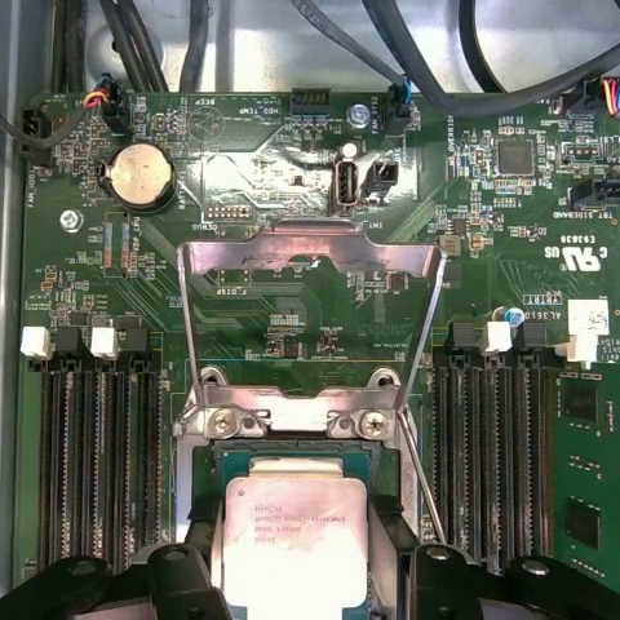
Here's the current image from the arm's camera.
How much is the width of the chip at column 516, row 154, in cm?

Approx. 1.1 cm.

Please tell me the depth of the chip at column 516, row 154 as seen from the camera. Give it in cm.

Approx. 16.7 cm.

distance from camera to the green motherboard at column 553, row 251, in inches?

Approx. 6.5 in.

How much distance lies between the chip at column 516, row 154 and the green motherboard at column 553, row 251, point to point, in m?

Approx. 0.034 m.

